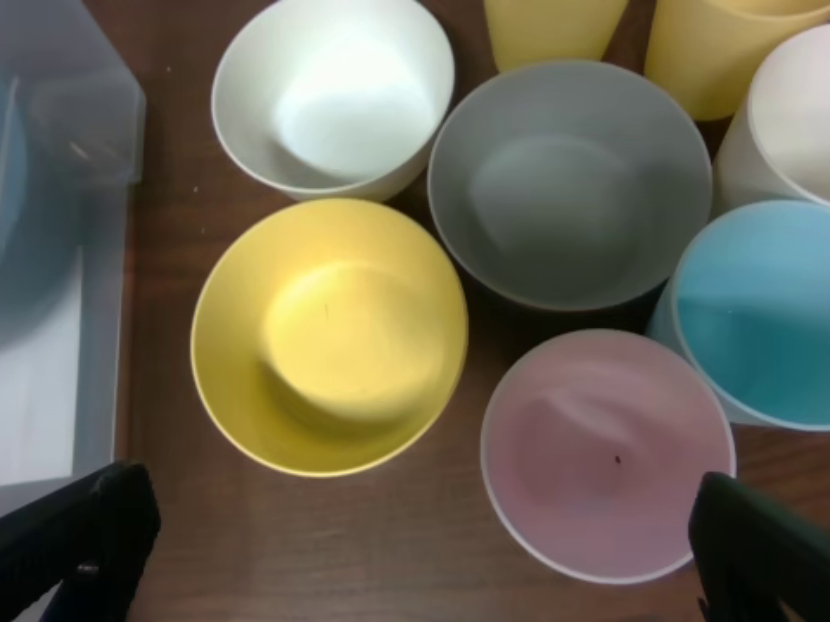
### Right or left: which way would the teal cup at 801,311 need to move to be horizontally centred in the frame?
left

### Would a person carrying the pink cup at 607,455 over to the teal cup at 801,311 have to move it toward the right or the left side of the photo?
right

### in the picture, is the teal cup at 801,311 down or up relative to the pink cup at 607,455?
up

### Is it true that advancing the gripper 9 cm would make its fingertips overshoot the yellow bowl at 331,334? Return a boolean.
False

